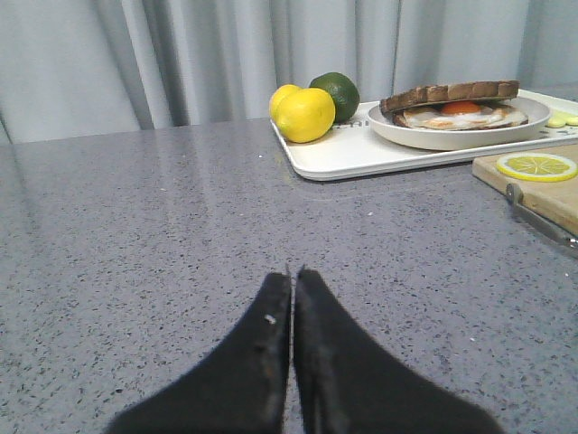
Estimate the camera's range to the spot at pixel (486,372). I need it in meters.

0.198 m

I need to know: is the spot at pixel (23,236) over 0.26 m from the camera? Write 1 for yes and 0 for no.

1

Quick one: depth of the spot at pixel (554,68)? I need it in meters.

0.789 m

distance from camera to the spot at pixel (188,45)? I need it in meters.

0.664 m

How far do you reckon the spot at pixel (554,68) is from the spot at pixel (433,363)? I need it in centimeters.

77.1 cm

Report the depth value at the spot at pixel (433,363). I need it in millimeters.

205 mm

